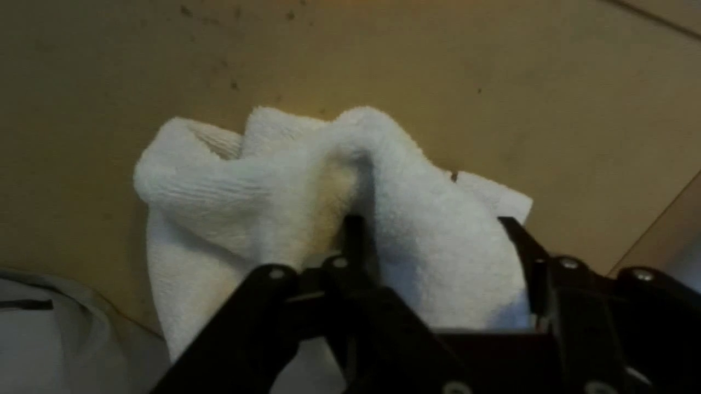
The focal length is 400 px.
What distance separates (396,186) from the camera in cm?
13.8

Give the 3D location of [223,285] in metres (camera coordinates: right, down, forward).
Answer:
(-0.053, 0.036, 0.166)

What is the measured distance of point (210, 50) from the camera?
18.1cm

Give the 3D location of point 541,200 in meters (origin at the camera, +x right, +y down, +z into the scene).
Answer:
(0.121, 0.001, 0.257)

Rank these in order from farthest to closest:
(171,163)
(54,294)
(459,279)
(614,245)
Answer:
(614,245) > (54,294) > (171,163) > (459,279)

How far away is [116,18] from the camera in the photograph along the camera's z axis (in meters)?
0.169

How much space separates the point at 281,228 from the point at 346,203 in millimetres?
27

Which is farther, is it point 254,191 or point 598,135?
point 598,135

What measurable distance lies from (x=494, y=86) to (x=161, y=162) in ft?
0.540

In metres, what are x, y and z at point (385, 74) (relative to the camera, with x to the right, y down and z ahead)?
(0.016, -0.062, 0.199)

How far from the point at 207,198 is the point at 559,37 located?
185mm

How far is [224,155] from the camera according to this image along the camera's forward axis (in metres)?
0.196

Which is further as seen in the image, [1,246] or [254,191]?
[1,246]

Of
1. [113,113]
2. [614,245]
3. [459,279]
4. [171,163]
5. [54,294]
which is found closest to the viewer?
[459,279]

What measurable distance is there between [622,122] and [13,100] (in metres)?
0.315

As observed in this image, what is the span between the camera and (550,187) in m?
0.253

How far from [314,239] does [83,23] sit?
13.3cm

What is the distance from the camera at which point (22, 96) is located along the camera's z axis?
181mm

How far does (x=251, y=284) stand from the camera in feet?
0.366

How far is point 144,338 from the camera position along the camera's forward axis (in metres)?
0.273

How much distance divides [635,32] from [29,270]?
0.355m

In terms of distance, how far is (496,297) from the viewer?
130mm

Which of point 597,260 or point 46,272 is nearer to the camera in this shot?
point 46,272
